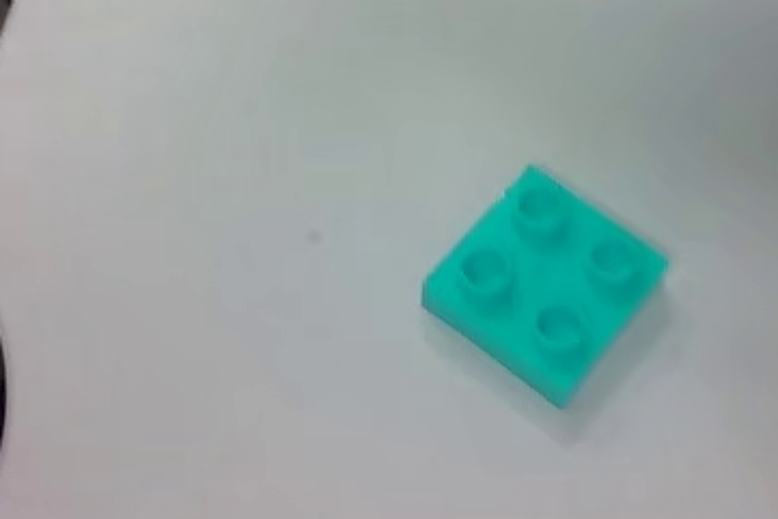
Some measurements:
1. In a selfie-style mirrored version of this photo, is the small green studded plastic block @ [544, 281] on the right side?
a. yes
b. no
b. no
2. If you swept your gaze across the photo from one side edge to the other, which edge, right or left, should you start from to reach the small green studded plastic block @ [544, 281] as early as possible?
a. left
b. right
b. right
